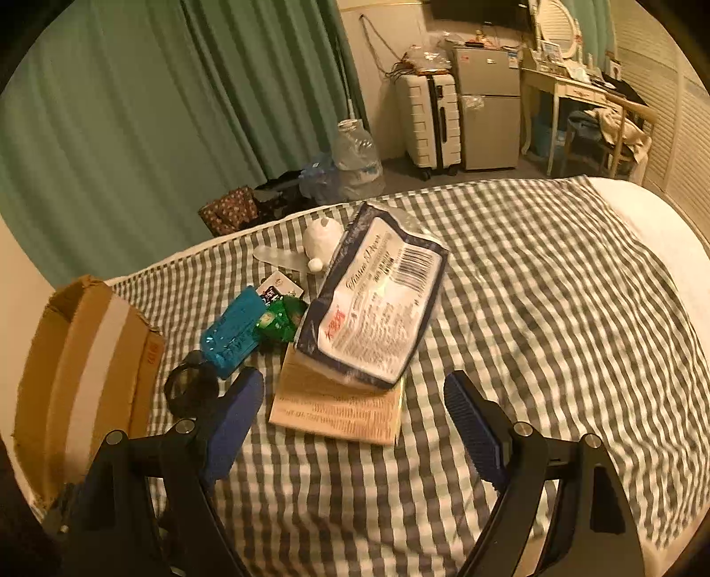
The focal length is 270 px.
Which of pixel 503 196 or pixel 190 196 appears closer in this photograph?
pixel 503 196

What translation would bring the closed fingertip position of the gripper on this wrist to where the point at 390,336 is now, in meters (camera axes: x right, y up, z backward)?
(0.021, 0.010, -0.048)

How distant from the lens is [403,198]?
336 millimetres

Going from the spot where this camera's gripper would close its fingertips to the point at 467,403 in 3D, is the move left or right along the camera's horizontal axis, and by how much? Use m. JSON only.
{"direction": "right", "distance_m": 0.039}

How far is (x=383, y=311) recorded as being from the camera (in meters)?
0.178

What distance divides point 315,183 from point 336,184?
0.367 feet

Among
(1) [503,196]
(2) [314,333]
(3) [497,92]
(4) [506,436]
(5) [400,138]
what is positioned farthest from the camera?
(5) [400,138]

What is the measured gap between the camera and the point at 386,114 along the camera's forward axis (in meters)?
1.441

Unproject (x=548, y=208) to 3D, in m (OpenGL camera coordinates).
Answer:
(0.255, 0.117, -0.282)

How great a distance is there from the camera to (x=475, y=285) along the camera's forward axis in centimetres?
25.1

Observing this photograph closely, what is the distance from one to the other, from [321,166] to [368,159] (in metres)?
0.270

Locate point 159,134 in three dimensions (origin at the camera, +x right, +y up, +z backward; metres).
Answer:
(-0.891, 0.735, -0.824)

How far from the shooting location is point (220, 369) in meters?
0.251

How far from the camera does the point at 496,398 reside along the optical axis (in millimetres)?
184

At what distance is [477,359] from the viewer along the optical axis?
8.25 inches

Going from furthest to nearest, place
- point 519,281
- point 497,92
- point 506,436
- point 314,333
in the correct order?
point 497,92
point 519,281
point 314,333
point 506,436

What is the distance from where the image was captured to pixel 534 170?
131.4 centimetres

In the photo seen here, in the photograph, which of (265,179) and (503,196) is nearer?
(503,196)

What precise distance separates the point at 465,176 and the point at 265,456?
1600mm

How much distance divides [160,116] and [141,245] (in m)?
0.668

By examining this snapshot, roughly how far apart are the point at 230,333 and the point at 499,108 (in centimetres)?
159.0

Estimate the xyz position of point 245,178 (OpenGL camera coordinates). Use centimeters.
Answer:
(-76.0, 81.0, -163.1)

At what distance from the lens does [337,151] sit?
4.049 ft

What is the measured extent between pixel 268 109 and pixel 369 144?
0.815m

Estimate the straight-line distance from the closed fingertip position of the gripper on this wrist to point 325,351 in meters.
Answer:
0.040

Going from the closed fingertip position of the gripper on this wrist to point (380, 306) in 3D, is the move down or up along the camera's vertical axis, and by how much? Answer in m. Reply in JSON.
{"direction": "up", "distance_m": 0.030}
